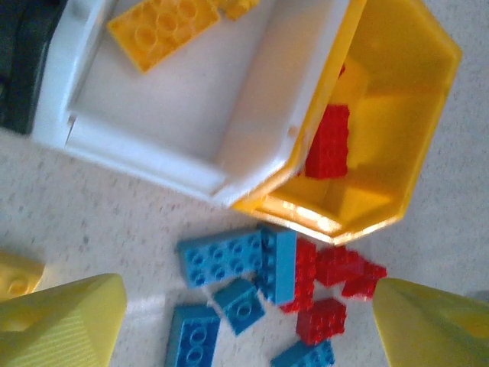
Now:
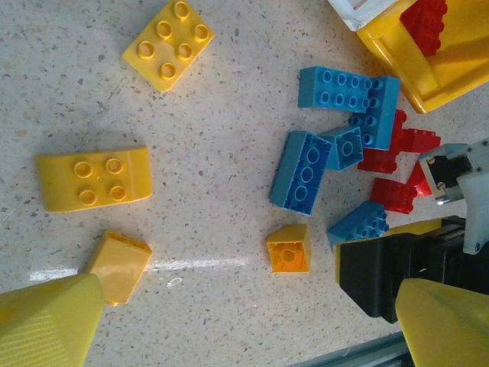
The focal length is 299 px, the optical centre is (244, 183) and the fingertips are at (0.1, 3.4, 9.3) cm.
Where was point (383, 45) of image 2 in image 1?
[260, 212]
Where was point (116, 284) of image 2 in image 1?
out of view
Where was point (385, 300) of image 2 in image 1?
out of view
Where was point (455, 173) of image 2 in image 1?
out of view
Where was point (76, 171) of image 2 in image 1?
out of view
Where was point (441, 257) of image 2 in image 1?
out of view
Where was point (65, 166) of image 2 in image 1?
out of view
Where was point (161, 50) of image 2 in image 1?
out of view
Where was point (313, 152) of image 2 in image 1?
[198, 333]
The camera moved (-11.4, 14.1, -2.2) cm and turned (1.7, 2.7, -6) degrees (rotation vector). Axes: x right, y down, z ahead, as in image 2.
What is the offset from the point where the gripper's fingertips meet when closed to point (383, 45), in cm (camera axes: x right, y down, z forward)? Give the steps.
Match in image 1: (260, 212)
Lens distortion: small
Without the rotation = (260, 212) rotated by (-1.7, -2.7, 6) degrees = (242, 222)
Shift in y = 222 - 45 = 177 px
Pixels from centre = 222 - 183 = 39 px
Depth = (focal length * move down - pixels from centre * move ahead) / shift = (299 * 14.1 - 39 * (-2.2)) / 177 = (4215.9 - (-85.8)) / 177 = 4301.7 / 177 = 24.3 cm
Right of the camera: about 11.5 cm
Down from the camera: about -11.4 cm
Offset = (right, down, depth) - fingertips = (11.5, -11.4, 24.3) - (0.1, 3.4, 9.3) = (11.4, -14.8, 15.0) cm
Would the fingertips close on that exact spot? no
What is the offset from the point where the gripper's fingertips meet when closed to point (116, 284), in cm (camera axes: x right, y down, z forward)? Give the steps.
Match in image 1: out of view, so can't triangulate
Depth: about 18.9 cm
Right of the camera: about -8.2 cm
Down from the camera: about 6.5 cm
Offset = (right, down, depth) - fingertips = (-8.2, 6.5, 18.9) - (0.1, 3.4, 9.3) = (-8.3, 3.1, 9.6) cm
Would the fingertips close on that exact spot? no
